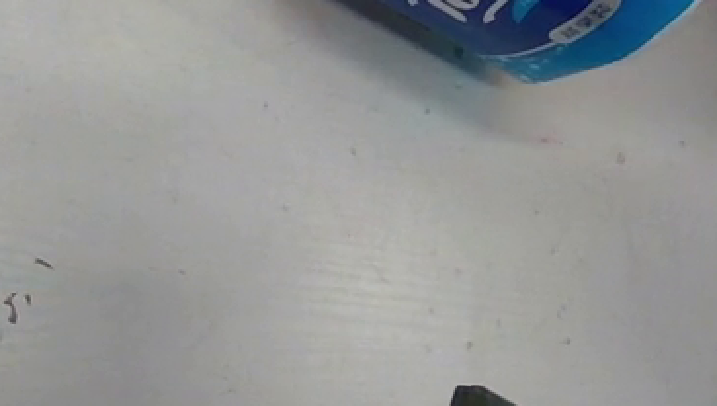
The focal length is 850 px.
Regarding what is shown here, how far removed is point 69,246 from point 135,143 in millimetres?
40

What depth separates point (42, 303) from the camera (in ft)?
0.764

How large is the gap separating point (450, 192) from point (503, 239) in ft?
0.098

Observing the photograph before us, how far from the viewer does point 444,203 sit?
328 mm

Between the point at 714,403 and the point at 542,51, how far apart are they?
0.194 m

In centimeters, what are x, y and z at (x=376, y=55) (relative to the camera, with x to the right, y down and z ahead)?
(0.5, -5.3, 32.4)

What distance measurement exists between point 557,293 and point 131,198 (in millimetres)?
181

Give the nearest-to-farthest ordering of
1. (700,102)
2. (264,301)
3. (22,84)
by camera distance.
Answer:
(22,84) < (264,301) < (700,102)

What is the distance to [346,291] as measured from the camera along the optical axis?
11.59 inches

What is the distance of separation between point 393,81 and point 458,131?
0.033 metres

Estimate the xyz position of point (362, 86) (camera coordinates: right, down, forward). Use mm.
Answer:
(0, -41, 317)

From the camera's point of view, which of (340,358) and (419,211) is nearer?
(340,358)

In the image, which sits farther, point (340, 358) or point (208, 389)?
point (340, 358)

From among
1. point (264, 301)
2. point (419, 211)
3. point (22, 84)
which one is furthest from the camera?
point (419, 211)

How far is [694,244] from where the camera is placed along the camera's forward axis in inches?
16.06

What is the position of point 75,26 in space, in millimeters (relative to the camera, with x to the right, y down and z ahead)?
(-87, -55, 257)

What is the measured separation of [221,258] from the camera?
0.270m

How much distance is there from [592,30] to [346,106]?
0.083m

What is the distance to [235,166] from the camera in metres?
0.279

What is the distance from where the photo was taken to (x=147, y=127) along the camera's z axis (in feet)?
0.867

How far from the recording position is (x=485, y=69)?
35.4 centimetres

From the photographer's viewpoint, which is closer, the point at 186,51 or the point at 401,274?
the point at 186,51

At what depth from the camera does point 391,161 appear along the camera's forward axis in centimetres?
31.8
